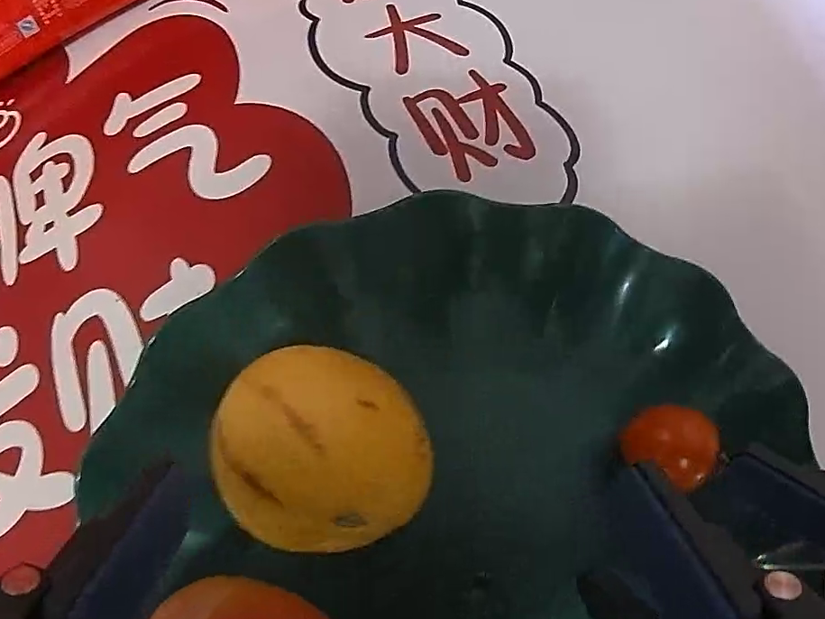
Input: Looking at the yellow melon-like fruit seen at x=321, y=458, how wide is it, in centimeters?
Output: It's about 5.3 centimeters across.
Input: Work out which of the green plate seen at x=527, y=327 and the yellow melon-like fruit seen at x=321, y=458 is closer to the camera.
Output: The yellow melon-like fruit.
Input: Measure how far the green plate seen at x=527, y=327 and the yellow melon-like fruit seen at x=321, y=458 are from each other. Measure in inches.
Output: Just about 3.1 inches.
